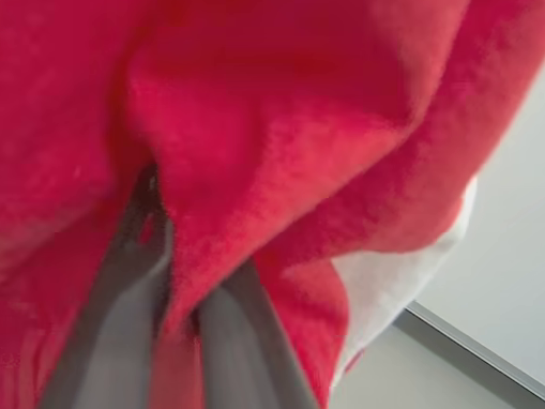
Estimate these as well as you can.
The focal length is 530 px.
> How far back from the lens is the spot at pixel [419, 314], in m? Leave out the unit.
0.794
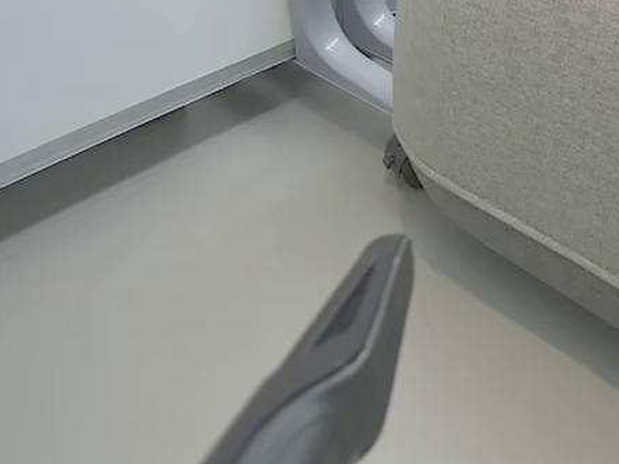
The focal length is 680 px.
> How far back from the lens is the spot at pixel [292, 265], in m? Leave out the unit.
0.646
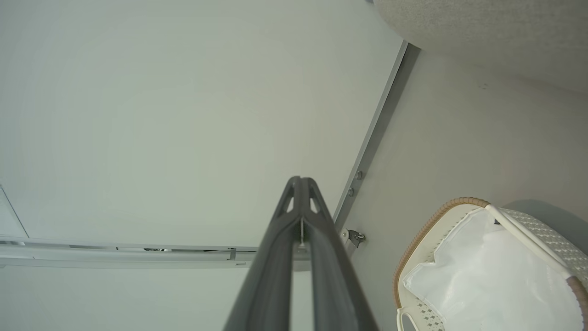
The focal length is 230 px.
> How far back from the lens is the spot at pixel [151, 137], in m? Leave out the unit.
0.708
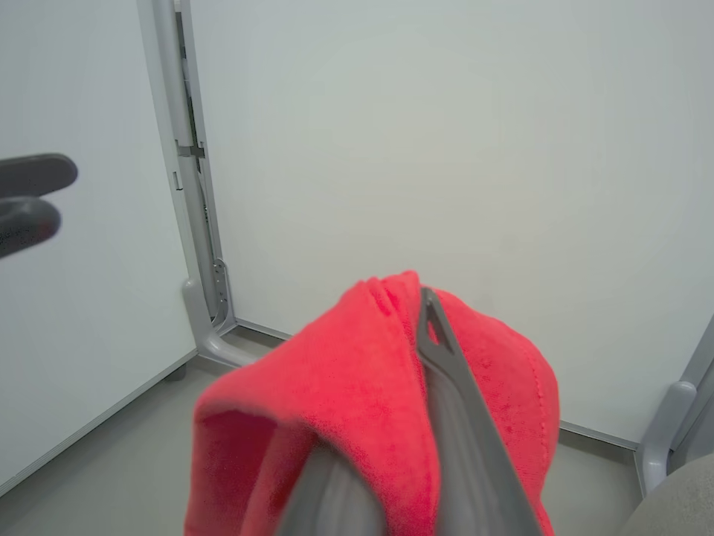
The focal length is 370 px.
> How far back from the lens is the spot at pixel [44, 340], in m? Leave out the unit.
0.609
